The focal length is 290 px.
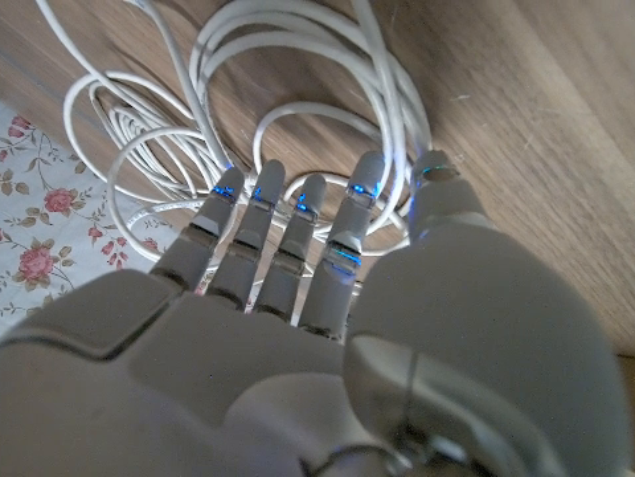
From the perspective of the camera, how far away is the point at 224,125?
0.729 feet

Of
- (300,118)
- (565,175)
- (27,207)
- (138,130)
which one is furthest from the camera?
(27,207)

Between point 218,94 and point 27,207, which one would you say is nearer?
point 218,94

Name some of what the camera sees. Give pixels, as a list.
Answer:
- cable [291,44]

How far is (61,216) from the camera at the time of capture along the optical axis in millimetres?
534

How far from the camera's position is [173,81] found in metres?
0.209

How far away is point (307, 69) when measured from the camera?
0.500 feet

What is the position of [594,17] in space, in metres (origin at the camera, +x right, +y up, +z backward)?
(0.079, 0.059, -0.099)

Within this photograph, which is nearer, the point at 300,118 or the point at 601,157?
the point at 601,157

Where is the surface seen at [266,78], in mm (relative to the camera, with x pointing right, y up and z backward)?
(-30, 84, -169)

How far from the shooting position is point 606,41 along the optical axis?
0.102 meters

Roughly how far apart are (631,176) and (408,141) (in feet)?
0.272

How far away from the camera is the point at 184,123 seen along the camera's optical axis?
245 mm

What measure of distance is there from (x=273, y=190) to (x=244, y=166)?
0.395 feet

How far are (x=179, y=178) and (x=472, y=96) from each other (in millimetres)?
309

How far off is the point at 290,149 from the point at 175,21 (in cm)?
9.6

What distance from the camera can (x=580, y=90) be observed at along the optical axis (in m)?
0.114

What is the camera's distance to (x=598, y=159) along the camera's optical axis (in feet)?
0.427
